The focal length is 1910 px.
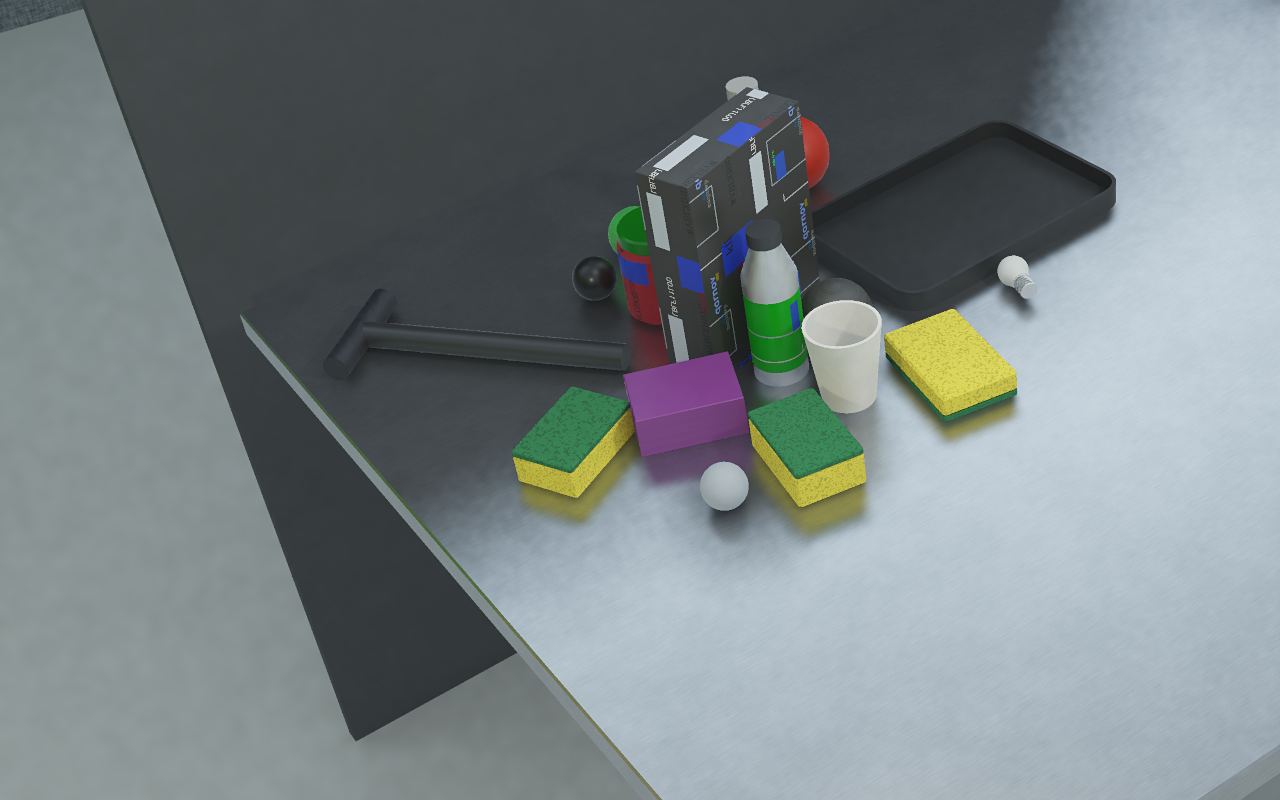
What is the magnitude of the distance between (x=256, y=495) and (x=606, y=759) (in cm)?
81.0

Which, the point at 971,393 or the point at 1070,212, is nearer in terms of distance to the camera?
the point at 971,393

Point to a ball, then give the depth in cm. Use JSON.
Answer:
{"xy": [724, 486], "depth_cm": 154.2}

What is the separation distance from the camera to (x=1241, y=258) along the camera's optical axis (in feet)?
5.665

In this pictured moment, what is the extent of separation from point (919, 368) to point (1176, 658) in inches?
14.47

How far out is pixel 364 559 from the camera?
7.699 feet

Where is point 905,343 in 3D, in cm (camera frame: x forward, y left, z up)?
(166.3, -23.1, 4.9)

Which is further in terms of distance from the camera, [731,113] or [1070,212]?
[1070,212]

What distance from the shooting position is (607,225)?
6.332 feet

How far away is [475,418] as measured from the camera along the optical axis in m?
1.715

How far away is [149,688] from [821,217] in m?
1.276

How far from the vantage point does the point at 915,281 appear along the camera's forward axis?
69.69 inches

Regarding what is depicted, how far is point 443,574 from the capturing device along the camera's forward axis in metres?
2.428

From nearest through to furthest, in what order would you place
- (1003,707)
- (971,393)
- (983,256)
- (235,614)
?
(1003,707) < (971,393) < (983,256) < (235,614)

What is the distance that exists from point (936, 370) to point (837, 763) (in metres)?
0.415

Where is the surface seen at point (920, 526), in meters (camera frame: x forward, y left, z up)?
(1.518, -0.223, -0.101)

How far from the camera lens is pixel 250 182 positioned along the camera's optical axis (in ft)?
6.616

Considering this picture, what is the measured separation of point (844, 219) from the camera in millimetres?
1868
